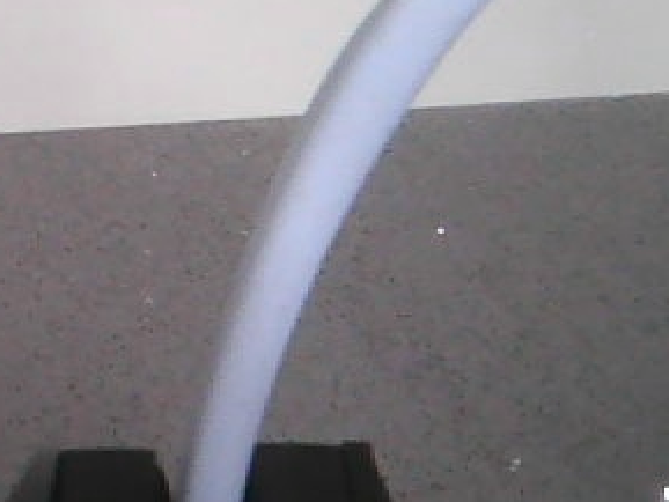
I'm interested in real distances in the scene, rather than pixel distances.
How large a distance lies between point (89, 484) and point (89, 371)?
400 mm

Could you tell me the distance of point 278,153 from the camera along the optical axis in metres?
0.646

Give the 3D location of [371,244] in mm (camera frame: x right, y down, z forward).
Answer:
(18, -3, 585)

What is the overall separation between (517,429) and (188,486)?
400 mm

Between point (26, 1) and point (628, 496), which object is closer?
point (628, 496)

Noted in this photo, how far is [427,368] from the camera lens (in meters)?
0.515

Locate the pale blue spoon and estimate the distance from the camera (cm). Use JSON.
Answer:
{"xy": [309, 227], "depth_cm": 10.5}

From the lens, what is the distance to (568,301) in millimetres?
562

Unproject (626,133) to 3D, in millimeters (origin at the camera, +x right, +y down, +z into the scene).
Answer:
(167, -68, 689)

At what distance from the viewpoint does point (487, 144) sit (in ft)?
2.194

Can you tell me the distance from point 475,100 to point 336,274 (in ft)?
0.638

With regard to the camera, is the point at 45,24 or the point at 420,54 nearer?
the point at 420,54

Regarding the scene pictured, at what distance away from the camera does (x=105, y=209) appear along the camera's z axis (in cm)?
59.1

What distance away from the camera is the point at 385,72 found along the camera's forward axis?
0.106 meters

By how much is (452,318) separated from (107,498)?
447 mm

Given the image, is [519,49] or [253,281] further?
[519,49]

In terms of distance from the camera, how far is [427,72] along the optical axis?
10.8 centimetres

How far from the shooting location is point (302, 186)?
0.105 meters
